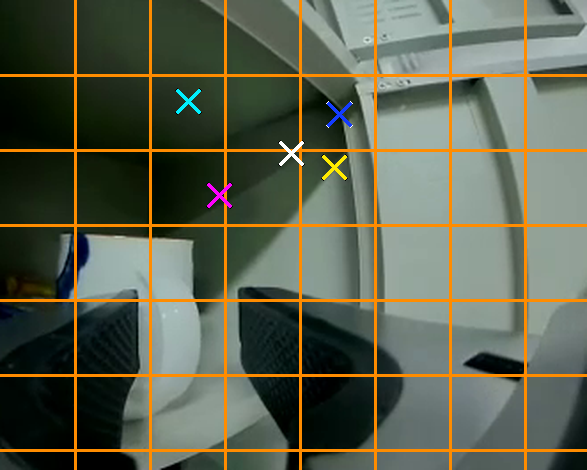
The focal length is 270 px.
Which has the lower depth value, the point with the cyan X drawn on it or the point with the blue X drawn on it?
The point with the cyan X drawn on it is nearer.

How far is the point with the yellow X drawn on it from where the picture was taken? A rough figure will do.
Its depth is about 27 centimetres.

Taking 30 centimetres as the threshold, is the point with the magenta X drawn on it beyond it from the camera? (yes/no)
yes

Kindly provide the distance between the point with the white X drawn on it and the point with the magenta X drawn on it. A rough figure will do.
Roughly 12 centimetres.

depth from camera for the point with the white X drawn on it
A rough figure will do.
That's 29 centimetres.

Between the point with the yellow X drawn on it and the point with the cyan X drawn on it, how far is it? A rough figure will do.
Best guess: 16 centimetres.

